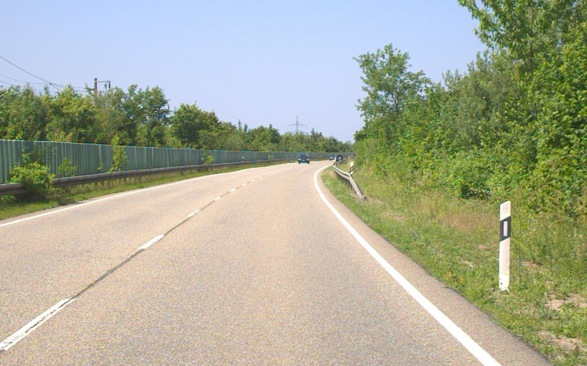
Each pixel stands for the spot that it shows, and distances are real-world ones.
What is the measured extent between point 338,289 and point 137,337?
485 centimetres

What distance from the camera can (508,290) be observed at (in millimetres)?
16606

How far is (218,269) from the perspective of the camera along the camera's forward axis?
60.8 ft

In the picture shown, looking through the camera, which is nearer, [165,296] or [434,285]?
[165,296]

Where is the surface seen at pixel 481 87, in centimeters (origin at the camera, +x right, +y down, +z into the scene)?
(552, -280, 4150)

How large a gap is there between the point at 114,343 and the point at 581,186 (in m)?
15.3

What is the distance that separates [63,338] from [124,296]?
3.44 meters

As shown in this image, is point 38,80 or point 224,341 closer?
point 224,341

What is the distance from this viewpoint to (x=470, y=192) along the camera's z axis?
126ft

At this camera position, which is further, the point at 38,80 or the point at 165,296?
the point at 38,80

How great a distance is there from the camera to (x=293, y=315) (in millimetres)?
13524

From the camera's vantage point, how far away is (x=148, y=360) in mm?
10407

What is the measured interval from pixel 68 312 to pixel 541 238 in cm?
1269

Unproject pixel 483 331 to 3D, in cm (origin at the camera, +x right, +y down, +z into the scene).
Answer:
(169, 132, 1265)

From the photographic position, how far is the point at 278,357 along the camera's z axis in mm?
10665

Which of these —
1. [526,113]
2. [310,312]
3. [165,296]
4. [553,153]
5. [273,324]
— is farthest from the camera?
[526,113]

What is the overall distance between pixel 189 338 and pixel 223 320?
50.9 inches

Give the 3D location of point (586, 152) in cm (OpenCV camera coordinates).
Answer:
(518, -54, 2499)

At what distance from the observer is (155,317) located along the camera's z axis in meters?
13.1

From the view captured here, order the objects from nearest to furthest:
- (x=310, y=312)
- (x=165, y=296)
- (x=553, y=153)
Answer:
1. (x=310, y=312)
2. (x=165, y=296)
3. (x=553, y=153)

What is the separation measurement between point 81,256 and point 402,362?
10.6 m

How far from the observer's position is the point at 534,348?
459 inches

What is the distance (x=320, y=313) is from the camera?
13830 mm
